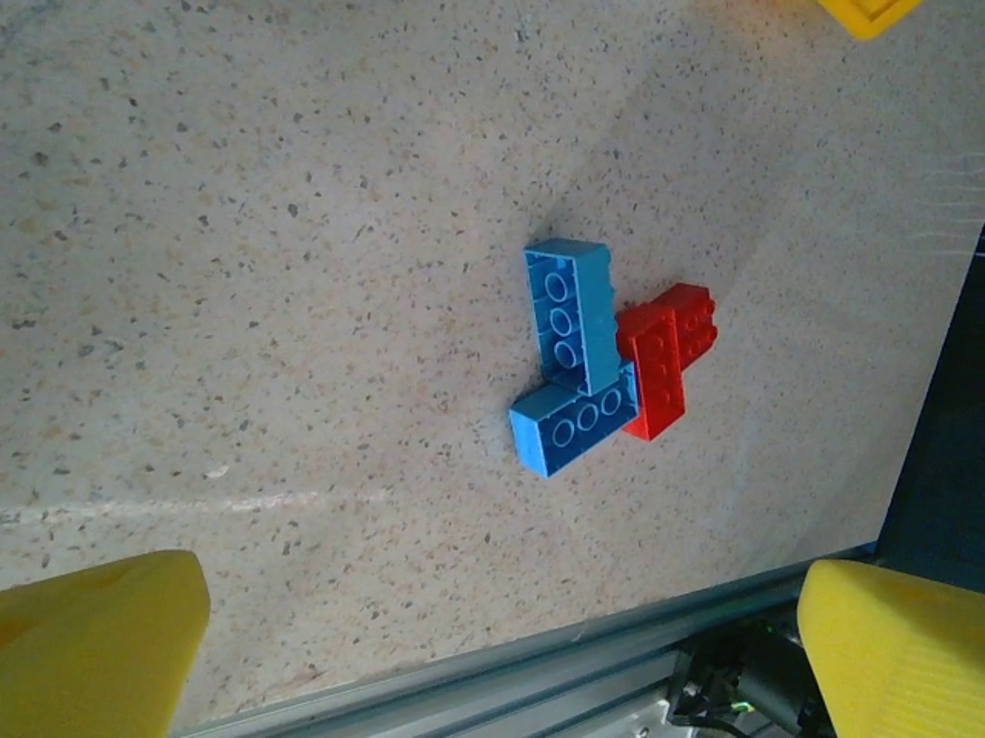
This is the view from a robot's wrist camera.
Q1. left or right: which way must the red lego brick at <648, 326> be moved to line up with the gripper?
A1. Left

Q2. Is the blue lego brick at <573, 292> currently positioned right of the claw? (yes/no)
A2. Yes

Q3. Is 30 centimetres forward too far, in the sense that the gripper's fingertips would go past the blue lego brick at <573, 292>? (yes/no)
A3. Yes

